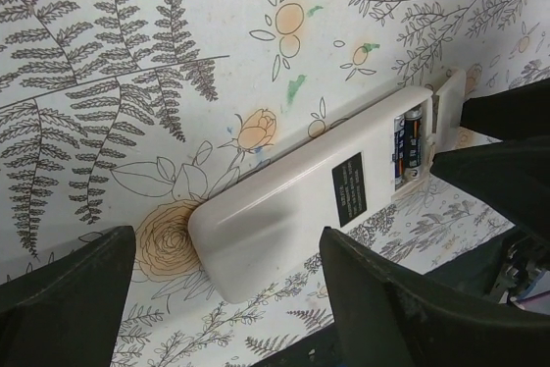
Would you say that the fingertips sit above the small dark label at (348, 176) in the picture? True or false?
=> False.
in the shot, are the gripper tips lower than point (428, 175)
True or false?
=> True.
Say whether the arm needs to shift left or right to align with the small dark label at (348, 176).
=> Right, that's it.
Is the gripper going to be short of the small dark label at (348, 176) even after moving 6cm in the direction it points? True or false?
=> false
